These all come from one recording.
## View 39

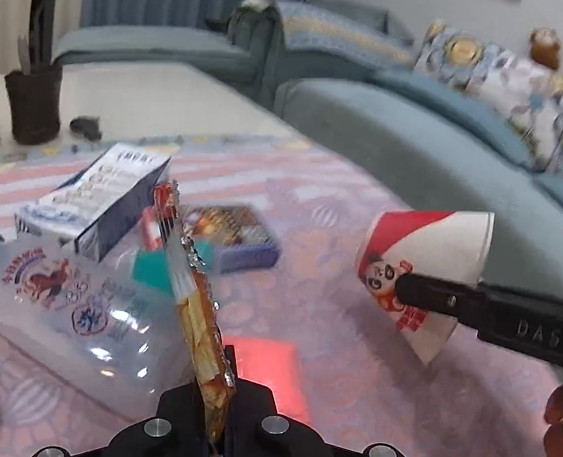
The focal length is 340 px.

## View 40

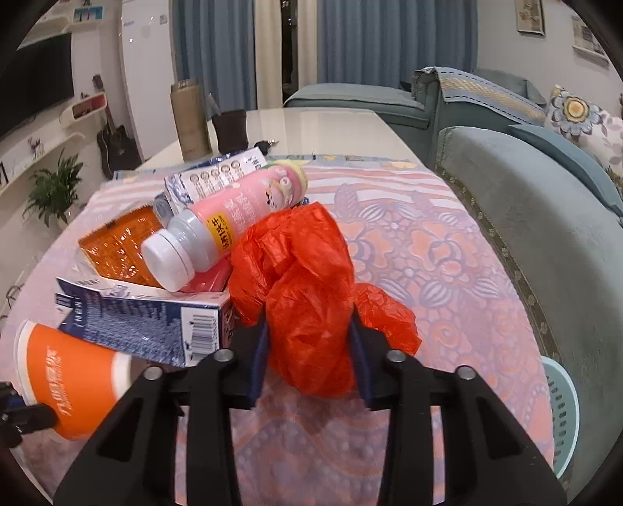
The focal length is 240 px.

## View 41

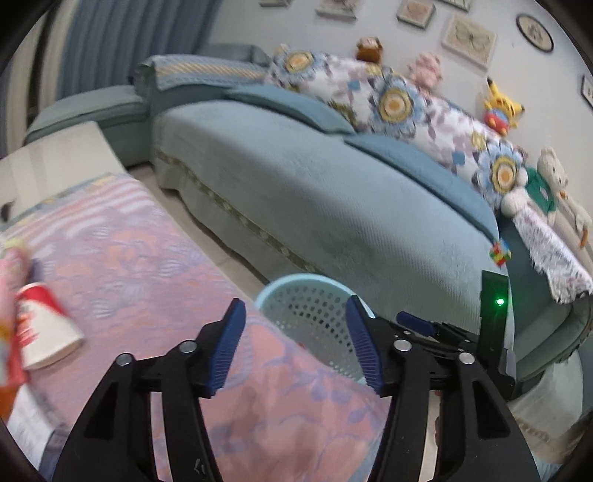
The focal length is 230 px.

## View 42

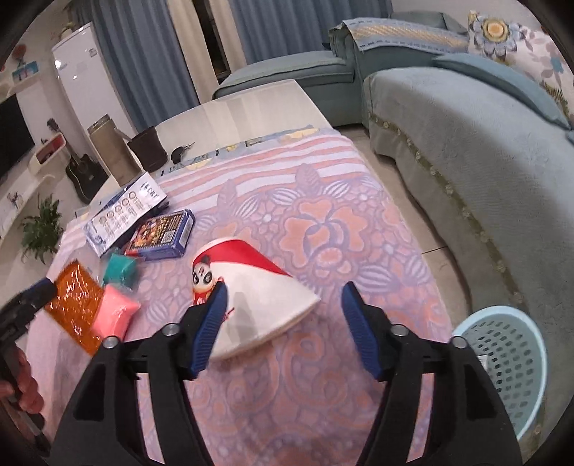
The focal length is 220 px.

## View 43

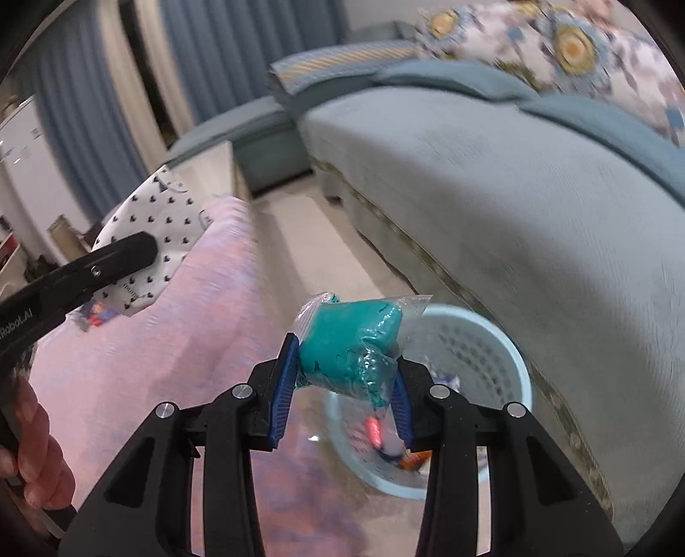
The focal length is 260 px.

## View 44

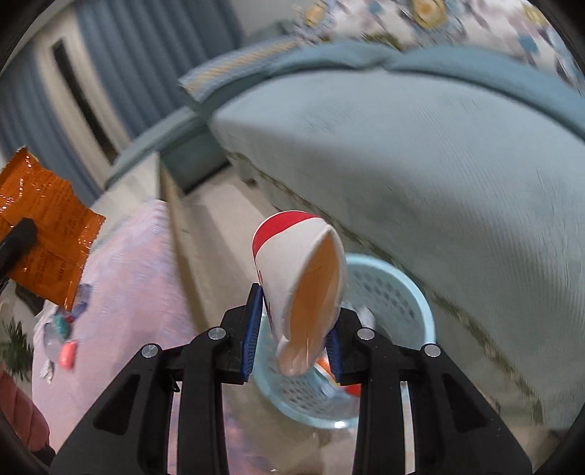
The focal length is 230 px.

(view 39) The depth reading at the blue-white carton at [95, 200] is 199 millimeters.
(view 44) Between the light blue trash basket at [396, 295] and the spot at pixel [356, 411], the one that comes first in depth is the spot at pixel [356, 411].
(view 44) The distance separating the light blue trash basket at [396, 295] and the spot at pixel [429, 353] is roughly 306 millimeters.
